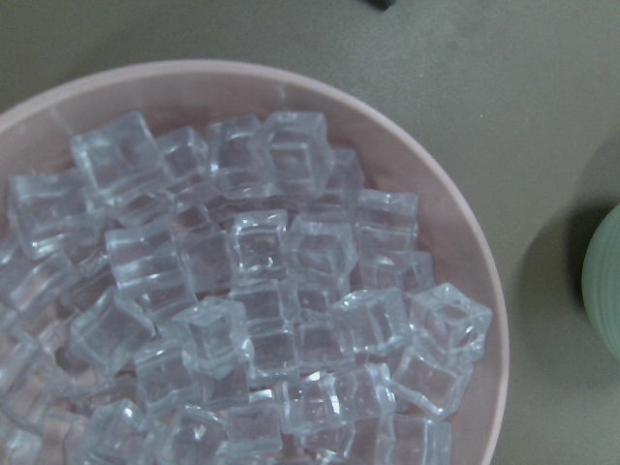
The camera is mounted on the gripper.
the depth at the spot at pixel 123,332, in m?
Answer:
Looks like 0.175 m.
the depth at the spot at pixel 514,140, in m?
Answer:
Looks like 0.281 m.
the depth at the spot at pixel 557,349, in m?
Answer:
Looks like 0.304 m.
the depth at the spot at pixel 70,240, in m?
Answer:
Looks like 0.157 m.
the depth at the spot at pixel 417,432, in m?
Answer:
Looks like 0.182 m.
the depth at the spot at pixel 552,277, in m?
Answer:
Looks like 0.297 m.
